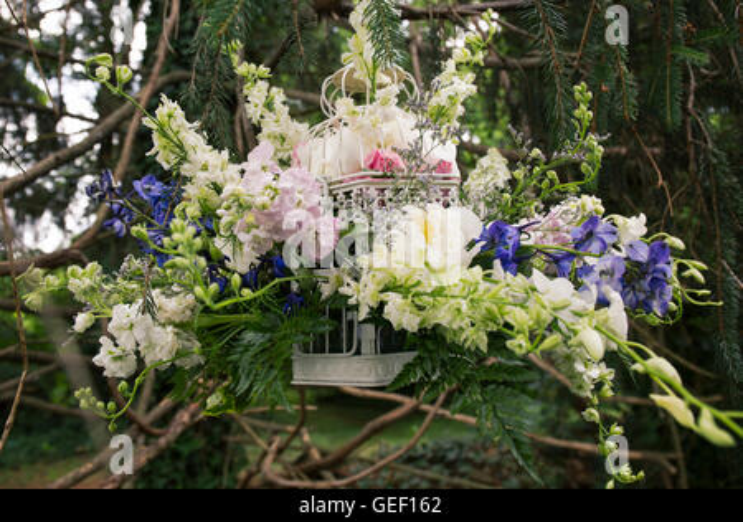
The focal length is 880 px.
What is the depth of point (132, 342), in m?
0.964
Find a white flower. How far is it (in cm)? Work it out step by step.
Pixel: (431, 242)
Edge pixels: (373, 258), (481, 228)
Span in pixels = √((481 - 373)² + (258 - 228)²) = 112 px
True span ≈ 11.3 cm
Distance from the camera = focal length · true span / span in pixels = 880 · 11.3 / 112 = 88.8 cm
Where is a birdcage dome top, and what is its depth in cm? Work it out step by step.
Pixel: (373, 131)
Edge pixels: (322, 121), (456, 149)
Span in pixels = √((456 - 322)² + (149 - 121)²) = 137 px
True span ≈ 16.7 cm
Distance from the camera = focal length · true span / span in pixels = 880 · 16.7 / 137 = 107.3 cm
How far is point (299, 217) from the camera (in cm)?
91.6
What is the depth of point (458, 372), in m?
0.915
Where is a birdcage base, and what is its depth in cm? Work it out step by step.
Pixel: (349, 369)
Edge pixels: (294, 372), (415, 355)
Span in pixels = √((415 - 294)² + (372 - 355)²) = 122 px
True span ≈ 14.1 cm
Distance from the camera = focal length · true span / span in pixels = 880 · 14.1 / 122 = 101.7 cm
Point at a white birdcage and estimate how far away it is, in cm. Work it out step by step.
Pixel: (367, 199)
Edge pixels: (350, 384), (390, 70)
Span in pixels = √((390 - 350)² + (384 - 70)²) = 317 px
True span ≈ 37.6 cm
Distance from the camera = focal length · true span / span in pixels = 880 · 37.6 / 317 = 104.4 cm
